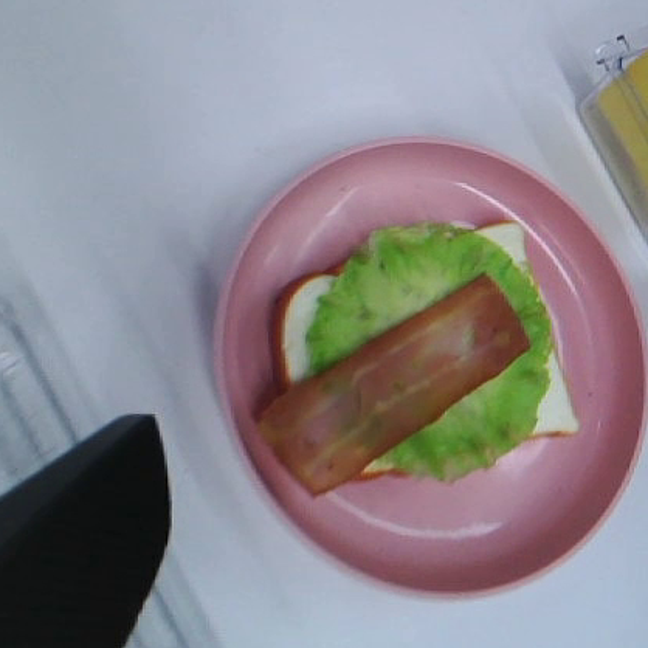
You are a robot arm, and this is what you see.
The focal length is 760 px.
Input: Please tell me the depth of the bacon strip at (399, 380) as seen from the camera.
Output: 33 centimetres
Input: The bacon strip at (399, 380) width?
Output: 4 centimetres
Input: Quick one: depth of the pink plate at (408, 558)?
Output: 34 centimetres
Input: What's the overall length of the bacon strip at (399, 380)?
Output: 12 centimetres
